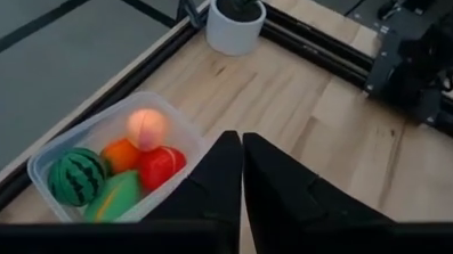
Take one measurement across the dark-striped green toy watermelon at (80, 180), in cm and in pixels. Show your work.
Physical size ~ 5.2 cm
Endpoints: (59, 159), (95, 195)
Size in the image = sqrt((95 - 59)**2 + (195 - 159)**2) = 51 px
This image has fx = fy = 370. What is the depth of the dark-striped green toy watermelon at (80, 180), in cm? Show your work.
Distance = focal length * physical size / size in the image = 370 * 5.2 / 51 = 37.7 cm
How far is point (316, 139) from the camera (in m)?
0.573
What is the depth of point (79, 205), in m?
0.395
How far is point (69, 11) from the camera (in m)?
1.969
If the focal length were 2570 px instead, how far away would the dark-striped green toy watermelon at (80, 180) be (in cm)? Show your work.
Distance = focal length * physical size / size in the image = 2570 * 5.2 / 51 = 262.0 cm
